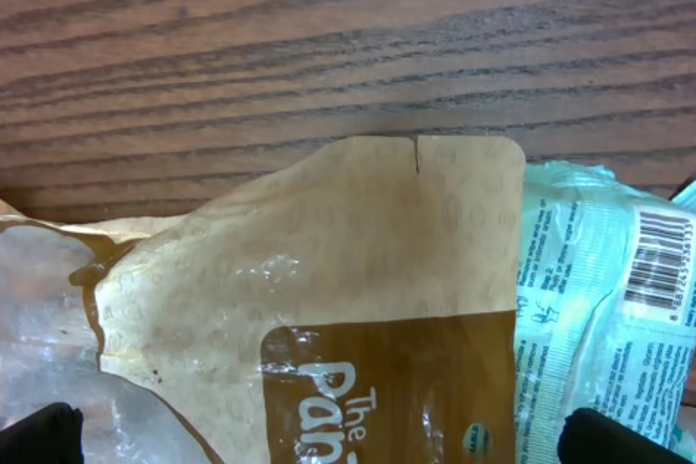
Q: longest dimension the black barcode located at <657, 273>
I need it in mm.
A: 23 millimeters.
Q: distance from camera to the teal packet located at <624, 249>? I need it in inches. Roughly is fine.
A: 5 inches.
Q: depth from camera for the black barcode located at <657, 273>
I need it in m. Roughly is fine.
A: 0.12 meters.
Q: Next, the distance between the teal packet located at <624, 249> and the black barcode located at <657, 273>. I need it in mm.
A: 10 millimeters.
